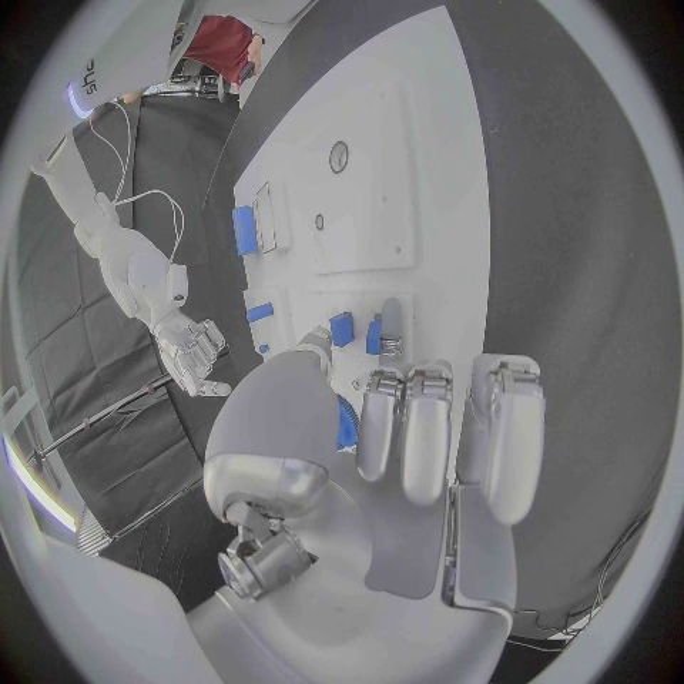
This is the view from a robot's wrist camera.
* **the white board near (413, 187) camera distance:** 10.9 centimetres.
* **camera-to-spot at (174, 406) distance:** 84.9 centimetres.
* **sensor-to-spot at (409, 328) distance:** 13.9 centimetres.
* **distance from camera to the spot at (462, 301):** 11.1 centimetres.
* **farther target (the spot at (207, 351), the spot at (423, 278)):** The spot at (207, 351).
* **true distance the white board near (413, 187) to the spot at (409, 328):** 8.2 centimetres.
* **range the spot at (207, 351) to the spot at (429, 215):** 34.4 centimetres.
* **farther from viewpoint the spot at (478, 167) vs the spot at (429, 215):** The spot at (429, 215).
